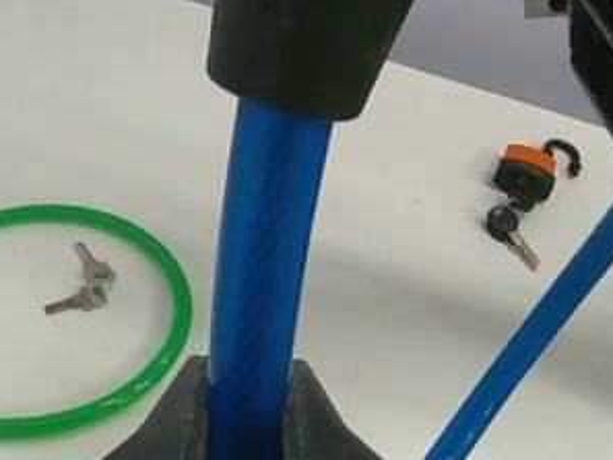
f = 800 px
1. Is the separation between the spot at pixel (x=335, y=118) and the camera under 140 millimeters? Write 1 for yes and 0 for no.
1
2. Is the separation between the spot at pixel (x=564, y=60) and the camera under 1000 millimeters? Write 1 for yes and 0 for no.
1
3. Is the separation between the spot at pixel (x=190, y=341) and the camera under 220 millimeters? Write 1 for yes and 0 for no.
0
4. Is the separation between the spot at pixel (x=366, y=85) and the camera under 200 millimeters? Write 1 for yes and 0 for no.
1
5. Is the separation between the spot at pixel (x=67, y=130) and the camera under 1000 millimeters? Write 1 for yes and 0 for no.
1
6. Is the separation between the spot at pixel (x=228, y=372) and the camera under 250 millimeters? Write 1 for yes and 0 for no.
1
